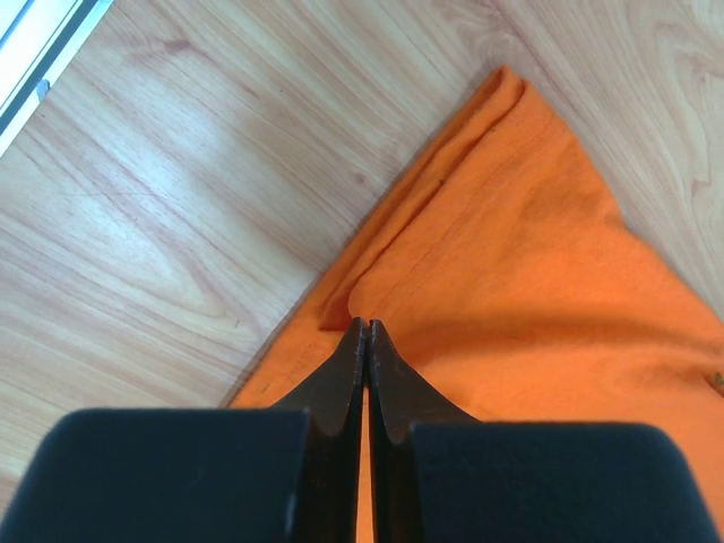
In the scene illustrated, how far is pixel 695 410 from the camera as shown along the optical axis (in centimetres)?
23.6

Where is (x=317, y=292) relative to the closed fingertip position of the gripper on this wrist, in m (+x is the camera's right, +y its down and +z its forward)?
(-0.018, -0.014, 0.016)

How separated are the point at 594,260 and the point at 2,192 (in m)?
0.208

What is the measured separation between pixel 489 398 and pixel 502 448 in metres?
0.178

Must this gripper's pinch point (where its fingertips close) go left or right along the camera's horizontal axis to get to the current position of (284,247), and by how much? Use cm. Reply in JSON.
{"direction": "left", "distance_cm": 2.9}

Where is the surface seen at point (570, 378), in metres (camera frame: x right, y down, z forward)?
(0.094, 0.048, 0.204)

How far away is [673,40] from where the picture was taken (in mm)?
160

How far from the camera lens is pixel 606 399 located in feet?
0.715

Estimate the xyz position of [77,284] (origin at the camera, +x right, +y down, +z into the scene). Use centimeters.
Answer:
(-9.8, 0.3, 14.6)

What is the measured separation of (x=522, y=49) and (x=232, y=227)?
11.6 cm

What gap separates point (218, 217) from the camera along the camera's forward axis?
0.148 metres

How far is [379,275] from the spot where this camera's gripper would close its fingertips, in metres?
0.025

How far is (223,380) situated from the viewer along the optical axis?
0.173m

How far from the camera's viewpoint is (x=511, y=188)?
161 mm

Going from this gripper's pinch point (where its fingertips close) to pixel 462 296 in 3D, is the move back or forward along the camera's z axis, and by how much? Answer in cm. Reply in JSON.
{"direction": "forward", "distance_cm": 2.7}

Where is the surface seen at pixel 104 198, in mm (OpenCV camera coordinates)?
(-83, -24, 138)

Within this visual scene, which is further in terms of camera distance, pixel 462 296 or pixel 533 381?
pixel 533 381

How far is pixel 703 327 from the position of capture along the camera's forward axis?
0.211 m

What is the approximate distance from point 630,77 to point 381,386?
0.153 metres

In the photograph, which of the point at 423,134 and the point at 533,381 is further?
the point at 533,381

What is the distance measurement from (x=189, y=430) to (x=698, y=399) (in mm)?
279

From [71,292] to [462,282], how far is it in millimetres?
139

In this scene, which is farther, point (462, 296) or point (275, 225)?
point (462, 296)

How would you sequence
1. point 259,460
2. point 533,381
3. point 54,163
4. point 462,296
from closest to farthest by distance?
1. point 259,460
2. point 54,163
3. point 462,296
4. point 533,381

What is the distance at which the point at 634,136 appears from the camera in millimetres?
172

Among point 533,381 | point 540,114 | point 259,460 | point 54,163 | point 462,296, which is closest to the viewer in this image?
point 259,460

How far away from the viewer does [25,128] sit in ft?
0.412
